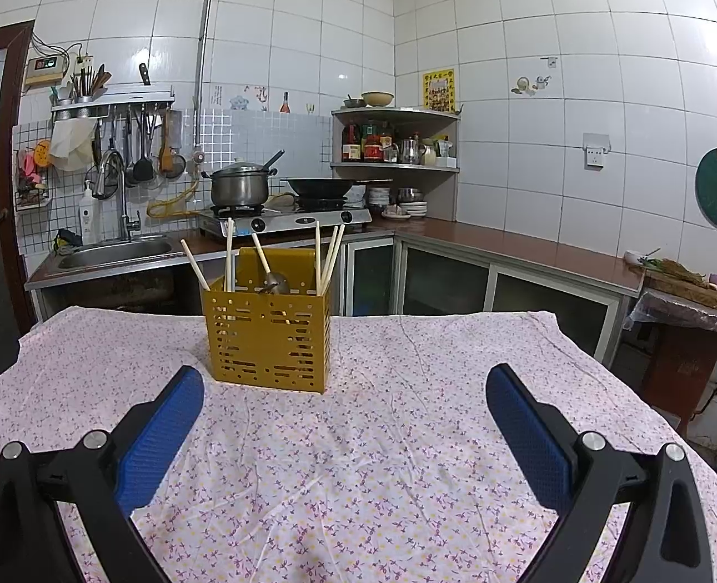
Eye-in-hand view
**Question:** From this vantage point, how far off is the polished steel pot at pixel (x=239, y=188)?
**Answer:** 125.6 cm

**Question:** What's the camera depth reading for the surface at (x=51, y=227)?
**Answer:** 105.8 cm

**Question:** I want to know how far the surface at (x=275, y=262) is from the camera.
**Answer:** 45.2 cm

